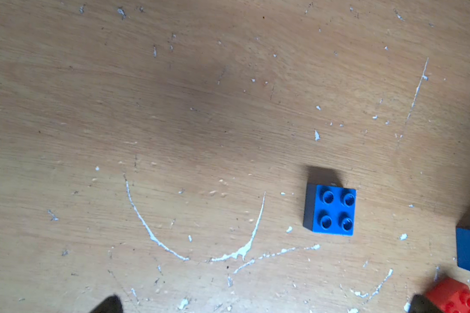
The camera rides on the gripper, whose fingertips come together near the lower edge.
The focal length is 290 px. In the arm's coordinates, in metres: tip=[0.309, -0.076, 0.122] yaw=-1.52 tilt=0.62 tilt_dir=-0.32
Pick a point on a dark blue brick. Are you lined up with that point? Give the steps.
Dark blue brick: pixel (330, 202)
Going straight down, the gripper lands at: (217, 236)
Offset right in the image ≈ 0.078 m
Offset up in the image ≈ 0.023 m
Image right, in the arm's axes = (cos(yaw), sin(yaw)) = (cos(-1.52), sin(-1.52)) = (0.051, -0.999)
Image up, in the arm's axes = (-sin(yaw), cos(yaw)) = (0.999, 0.051)
Move = offset right * image right + offset up * image up = 0.078 * (0.051, -0.999) + 0.023 * (0.999, 0.051) = (0.027, -0.077) m
New position = tip + move = (0.309, -0.076) + (0.027, -0.077) = (0.336, -0.153) m
Distance to move = sqrt(0.027^2 + (-0.077)^2) = 0.082 m
Lined up (within 0.02 m)? 0.082 >= 0.02, so no
